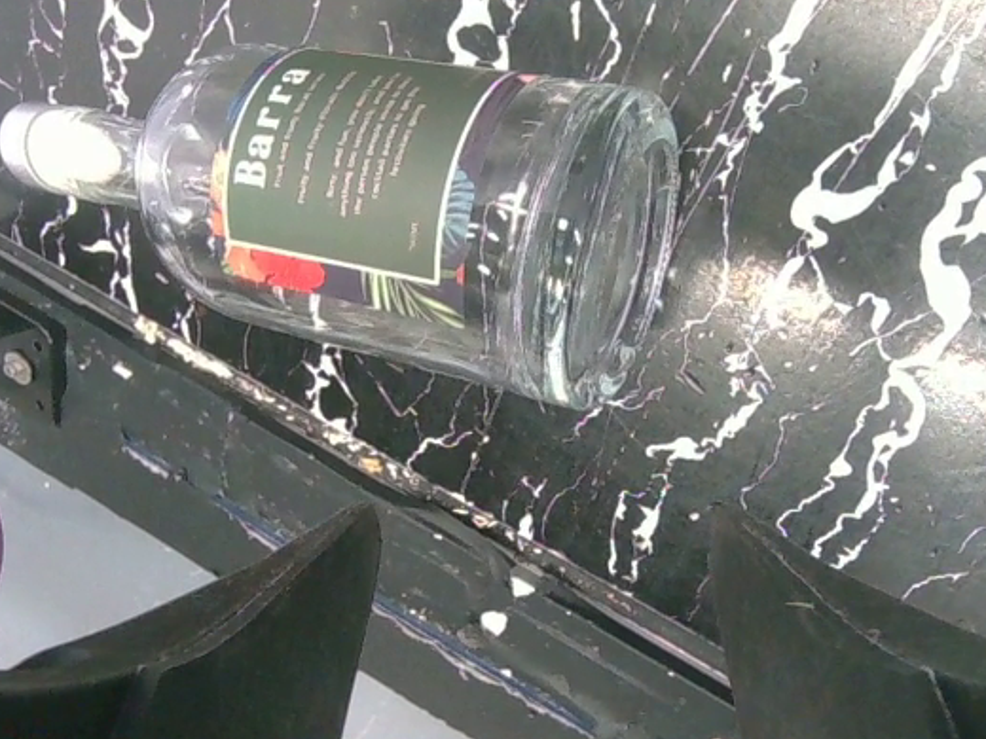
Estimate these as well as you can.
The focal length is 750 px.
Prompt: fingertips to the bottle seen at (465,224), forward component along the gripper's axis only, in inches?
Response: Close to 2.9 in.

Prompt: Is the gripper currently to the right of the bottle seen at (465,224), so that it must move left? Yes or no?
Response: Yes

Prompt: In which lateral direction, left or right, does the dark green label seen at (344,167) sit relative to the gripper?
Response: Confirmed: left.

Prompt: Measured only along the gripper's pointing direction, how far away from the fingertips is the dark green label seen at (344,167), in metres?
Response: Around 0.093 m forward.

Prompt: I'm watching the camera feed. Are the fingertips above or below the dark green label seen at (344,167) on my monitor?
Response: The fingertips appear below the dark green label seen at (344,167) in the 2D image.

